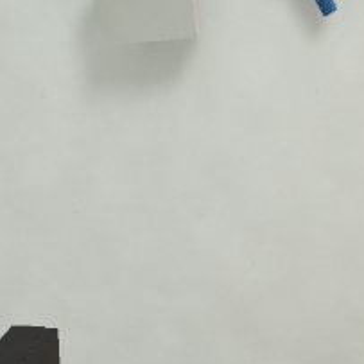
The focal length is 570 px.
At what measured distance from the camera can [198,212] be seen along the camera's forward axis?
17.81 inches

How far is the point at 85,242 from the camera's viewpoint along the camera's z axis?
1.619 feet

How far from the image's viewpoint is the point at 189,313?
1.676 feet

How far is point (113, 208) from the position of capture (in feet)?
1.535

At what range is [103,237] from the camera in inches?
19.14

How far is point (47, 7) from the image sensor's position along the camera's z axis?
0.392 meters

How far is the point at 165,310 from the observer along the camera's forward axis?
20.30 inches
